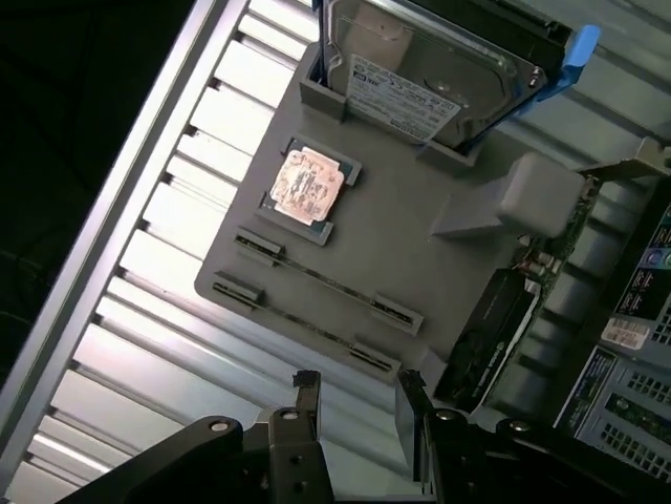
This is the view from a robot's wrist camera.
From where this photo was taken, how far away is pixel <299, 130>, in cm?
Around 30.3 cm.
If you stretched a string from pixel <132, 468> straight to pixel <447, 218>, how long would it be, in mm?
Around 249 mm.
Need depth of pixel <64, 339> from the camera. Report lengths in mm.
Around 312 mm.
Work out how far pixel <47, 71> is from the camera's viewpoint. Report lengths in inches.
Around 42.8 in.
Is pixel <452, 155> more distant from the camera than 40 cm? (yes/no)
No.
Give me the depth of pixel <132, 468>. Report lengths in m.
Around 0.081 m.
